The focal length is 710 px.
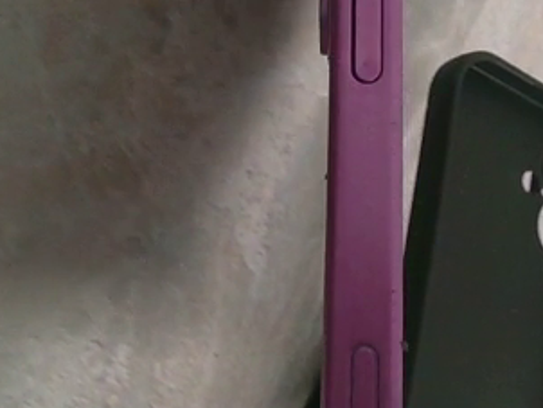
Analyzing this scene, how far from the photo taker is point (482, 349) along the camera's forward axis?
17.9cm

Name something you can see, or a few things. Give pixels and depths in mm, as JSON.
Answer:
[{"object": "purple phone", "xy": [362, 151], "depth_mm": 70}]

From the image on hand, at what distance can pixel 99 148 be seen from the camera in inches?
4.33

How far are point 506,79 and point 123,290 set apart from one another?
111 mm

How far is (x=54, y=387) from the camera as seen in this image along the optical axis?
0.116m

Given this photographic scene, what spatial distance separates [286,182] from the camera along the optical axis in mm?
167

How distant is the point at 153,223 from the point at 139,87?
0.083 ft

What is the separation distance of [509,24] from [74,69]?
26.0 cm

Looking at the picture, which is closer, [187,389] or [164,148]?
[164,148]

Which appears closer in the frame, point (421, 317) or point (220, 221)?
point (220, 221)

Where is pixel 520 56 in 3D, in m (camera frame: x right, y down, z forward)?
(0.128, -0.076, 0.354)

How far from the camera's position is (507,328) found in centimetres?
18.4

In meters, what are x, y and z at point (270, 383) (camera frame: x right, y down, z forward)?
(0.000, 0.049, 0.191)

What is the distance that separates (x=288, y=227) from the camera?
17.4 centimetres

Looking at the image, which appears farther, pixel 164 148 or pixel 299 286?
pixel 299 286

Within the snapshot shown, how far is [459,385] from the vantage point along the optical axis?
0.570 ft

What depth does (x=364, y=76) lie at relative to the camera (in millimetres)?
72

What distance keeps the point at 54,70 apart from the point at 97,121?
0.012m
